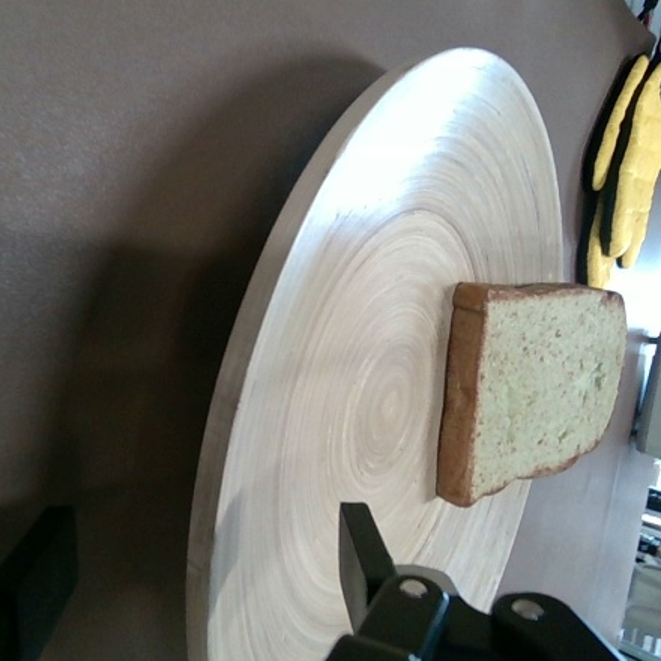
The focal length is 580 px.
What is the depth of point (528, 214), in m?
0.31
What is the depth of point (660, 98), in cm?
58.3
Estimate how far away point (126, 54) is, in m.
0.15
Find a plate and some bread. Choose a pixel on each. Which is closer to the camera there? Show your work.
Plate: pixel (361, 316), depth ≈ 23.0 cm
Bread: pixel (535, 382), depth ≈ 31.6 cm
Comparison: 23.0 < 31.6
Closer to the camera: plate
